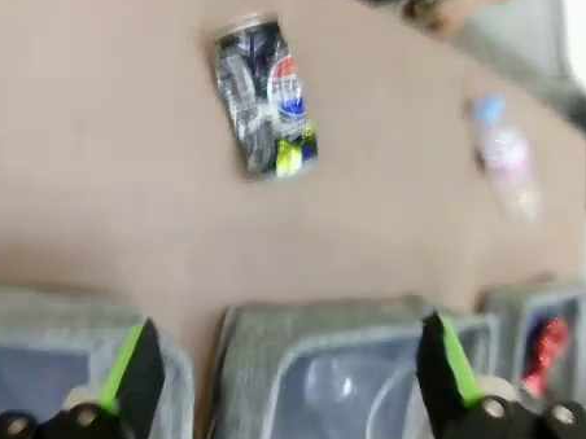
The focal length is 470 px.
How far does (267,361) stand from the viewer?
0.292 metres

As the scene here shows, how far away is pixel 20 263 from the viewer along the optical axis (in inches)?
10.49

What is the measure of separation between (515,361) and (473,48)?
1813 mm

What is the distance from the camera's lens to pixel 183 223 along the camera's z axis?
0.333 meters

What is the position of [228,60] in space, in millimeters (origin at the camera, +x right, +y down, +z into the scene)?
(-44, -112, 316)

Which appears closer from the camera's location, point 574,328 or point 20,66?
point 20,66

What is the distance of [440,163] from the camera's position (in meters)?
0.500

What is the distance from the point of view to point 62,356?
10.96 inches

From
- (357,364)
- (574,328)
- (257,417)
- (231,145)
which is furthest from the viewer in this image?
(574,328)

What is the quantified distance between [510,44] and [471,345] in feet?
6.433

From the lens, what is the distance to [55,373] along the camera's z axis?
275mm

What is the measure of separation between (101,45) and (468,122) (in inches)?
16.48

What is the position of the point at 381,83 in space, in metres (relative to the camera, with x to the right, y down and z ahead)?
(0.088, -0.132, 0.442)

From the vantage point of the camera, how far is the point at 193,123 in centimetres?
33.3

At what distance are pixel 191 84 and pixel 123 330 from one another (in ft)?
0.614

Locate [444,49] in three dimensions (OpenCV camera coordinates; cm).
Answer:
(17.6, -19.4, 50.1)

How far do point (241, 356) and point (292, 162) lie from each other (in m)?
0.140

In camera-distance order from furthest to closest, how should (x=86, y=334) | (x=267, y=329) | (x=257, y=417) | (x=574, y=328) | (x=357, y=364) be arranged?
1. (x=574, y=328)
2. (x=357, y=364)
3. (x=267, y=329)
4. (x=257, y=417)
5. (x=86, y=334)

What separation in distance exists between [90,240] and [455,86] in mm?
428

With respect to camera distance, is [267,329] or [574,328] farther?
[574,328]

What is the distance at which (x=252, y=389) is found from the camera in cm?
29.9

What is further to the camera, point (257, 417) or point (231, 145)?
point (231, 145)

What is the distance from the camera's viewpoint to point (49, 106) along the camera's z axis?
0.893 ft
